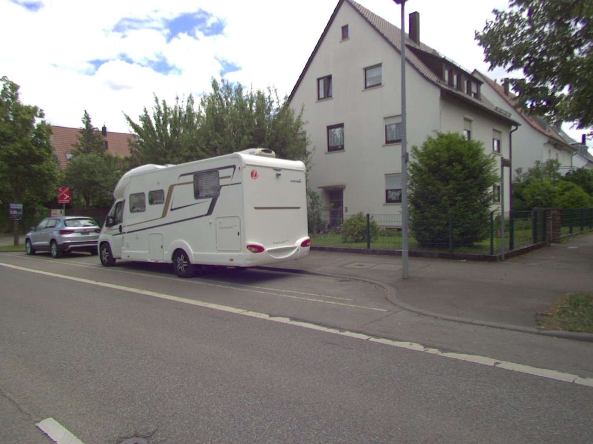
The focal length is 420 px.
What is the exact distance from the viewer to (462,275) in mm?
9189

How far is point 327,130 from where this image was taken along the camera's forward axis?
74.2ft

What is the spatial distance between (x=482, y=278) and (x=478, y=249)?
3423 mm

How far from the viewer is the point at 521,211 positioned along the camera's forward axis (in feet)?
41.0

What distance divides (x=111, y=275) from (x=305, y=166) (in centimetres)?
581

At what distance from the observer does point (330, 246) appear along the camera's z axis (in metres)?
13.9

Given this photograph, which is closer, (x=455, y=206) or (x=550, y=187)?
(x=455, y=206)

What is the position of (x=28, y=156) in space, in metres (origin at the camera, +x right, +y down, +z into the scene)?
(-13.22, -3.13, 19.57)

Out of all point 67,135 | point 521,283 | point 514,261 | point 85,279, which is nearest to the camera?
point 521,283

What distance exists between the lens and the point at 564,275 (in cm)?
880

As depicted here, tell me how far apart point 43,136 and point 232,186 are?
52.8ft

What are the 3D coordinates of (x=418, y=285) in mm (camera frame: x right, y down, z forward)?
(2388, 1214, 8428)

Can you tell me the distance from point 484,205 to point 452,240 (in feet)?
4.82

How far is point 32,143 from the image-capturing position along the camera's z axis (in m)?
19.6

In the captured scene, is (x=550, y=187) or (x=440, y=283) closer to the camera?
(x=440, y=283)

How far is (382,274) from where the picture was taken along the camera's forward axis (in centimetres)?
985

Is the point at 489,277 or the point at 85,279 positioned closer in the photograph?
the point at 489,277

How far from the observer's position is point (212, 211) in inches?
364

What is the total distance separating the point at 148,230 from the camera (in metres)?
10.9

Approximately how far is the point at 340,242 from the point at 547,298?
8604 mm

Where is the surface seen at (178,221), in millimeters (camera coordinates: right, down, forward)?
(-2902, 0, 10036)

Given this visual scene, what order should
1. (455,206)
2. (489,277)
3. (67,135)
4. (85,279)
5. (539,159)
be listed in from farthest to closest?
1. (67,135)
2. (539,159)
3. (455,206)
4. (85,279)
5. (489,277)

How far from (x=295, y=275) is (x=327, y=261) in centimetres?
192
